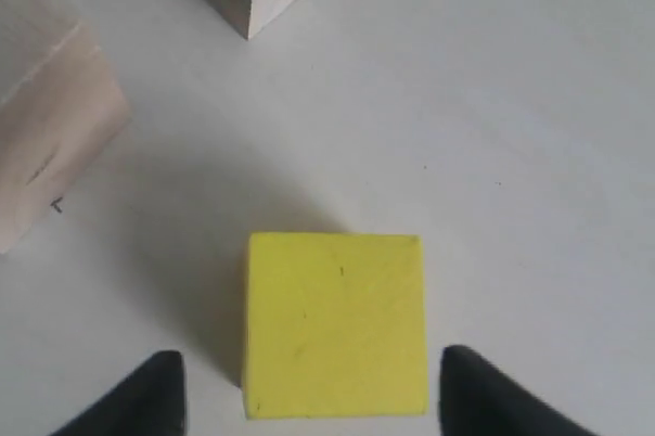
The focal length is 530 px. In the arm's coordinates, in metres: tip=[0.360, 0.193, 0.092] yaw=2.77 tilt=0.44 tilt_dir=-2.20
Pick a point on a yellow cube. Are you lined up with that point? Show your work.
Yellow cube: at (335, 346)
Going straight down, the gripper lands at: (289, 354)
Error right in the image ≈ 0.015 m
Error up in the image ≈ 0.003 m
Image right, in the arm's axes = (cos(yaw), sin(yaw)) = (cos(2.77), sin(2.77)) = (-0.932, 0.363)
Image up, in the arm's axes = (-sin(yaw), cos(yaw)) = (-0.363, -0.932)
Move = error right * image right + error up * image up = 0.015 * (-0.932, 0.363) + 0.003 * (-0.363, -0.932) = (-0.015, 0.003) m
Goal = tip + move = (0.360, 0.193) + (-0.015, 0.003) = (0.345, 0.196) m
Distance to move = sqrt((-0.015)^2 + 0.003^2) = 0.015 m
Lined up (within 0.02 m)? 0.015 < 0.02, so yes
